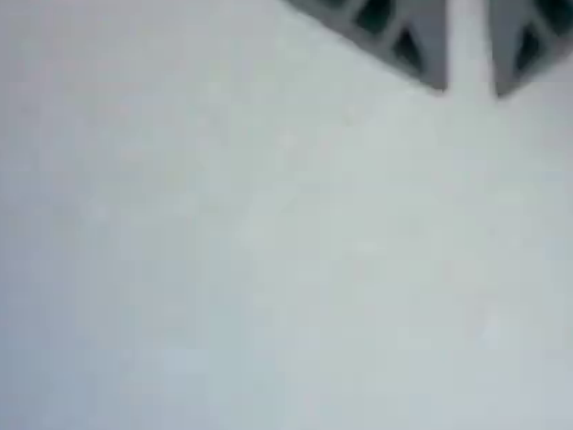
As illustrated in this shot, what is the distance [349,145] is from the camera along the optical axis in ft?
0.636

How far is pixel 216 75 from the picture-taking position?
0.203 metres

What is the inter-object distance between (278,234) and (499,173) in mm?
68

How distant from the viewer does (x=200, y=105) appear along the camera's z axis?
199 mm

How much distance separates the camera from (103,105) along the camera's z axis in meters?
0.199

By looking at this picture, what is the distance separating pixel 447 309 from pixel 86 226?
4.14 inches

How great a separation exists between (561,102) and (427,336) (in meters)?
0.086

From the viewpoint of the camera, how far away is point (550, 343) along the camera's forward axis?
17.3cm

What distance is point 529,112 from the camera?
199 mm

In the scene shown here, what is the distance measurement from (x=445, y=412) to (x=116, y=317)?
91 millimetres

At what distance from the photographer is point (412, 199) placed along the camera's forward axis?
0.187 meters

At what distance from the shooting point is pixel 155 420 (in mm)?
165

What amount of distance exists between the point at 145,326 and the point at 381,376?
65mm

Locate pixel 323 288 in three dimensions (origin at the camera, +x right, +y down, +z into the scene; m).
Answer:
(0.010, 0.021, 0.178)

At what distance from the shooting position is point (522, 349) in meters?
0.172

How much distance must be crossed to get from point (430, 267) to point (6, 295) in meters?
0.120

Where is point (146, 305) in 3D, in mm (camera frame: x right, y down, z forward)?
(-39, 25, 175)

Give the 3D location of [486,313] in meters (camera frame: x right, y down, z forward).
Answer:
(0.054, 0.027, 0.176)
